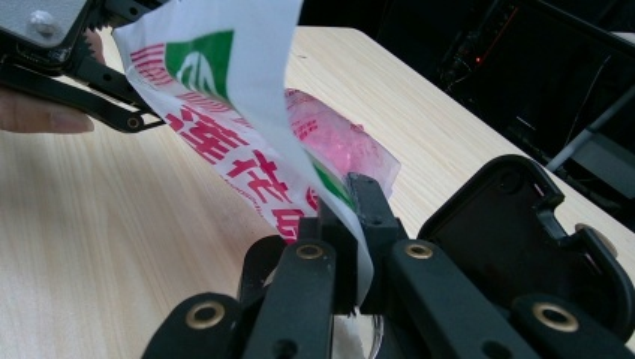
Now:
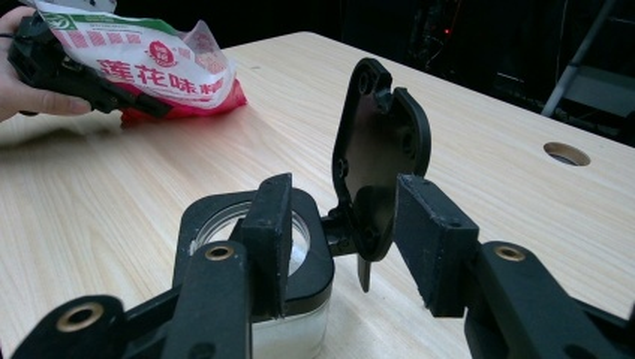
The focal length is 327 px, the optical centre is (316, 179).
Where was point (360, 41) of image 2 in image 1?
[393, 45]
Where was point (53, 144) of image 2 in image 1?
hidden
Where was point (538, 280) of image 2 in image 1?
on the gripper
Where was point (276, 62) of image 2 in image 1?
[323, 56]
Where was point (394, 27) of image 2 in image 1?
[431, 42]
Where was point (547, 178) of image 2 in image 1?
hidden
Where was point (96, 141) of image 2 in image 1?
hidden
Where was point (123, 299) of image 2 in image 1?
[136, 306]
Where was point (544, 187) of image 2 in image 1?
hidden
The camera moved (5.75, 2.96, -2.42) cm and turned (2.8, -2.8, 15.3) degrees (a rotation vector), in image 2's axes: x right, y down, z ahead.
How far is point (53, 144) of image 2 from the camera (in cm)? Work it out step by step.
In image 1: hidden, so can't triangulate
Depth by eye: about 35.2 cm
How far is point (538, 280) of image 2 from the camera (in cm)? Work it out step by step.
In image 1: it moves with the camera, so can't triangulate
Depth by eye: about 6.0 cm
